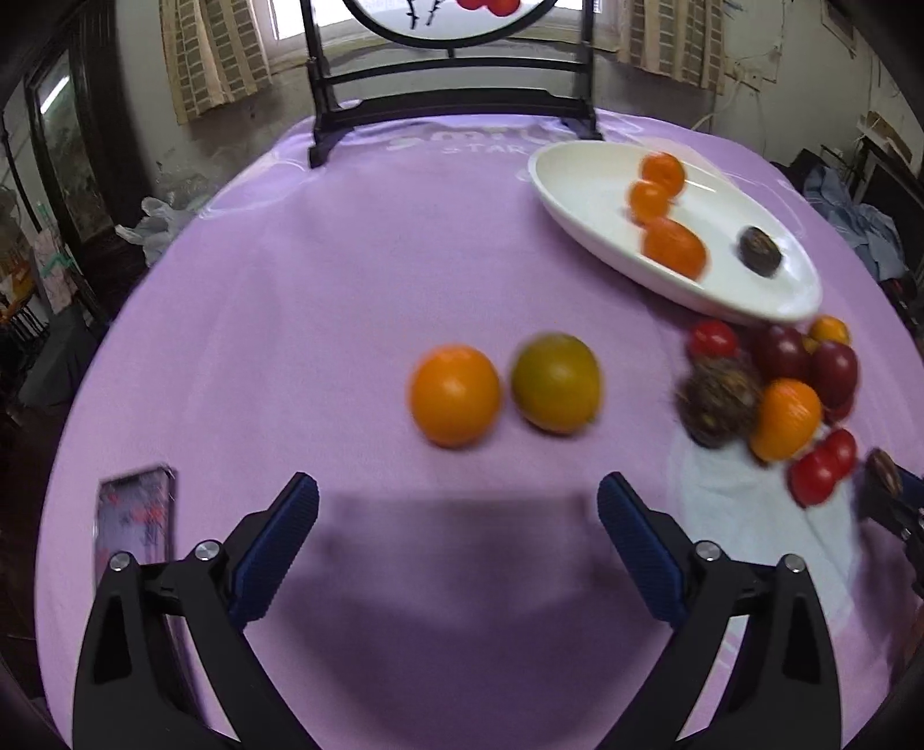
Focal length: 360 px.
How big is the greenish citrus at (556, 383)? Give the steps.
Actual span ~ 4.0 cm
Opposite edges: (556, 333), (556, 435)
Span in the image = 435 - 333 = 102 px
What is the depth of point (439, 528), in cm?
12.7
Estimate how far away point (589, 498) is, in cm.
12.9
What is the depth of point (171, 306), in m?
0.21
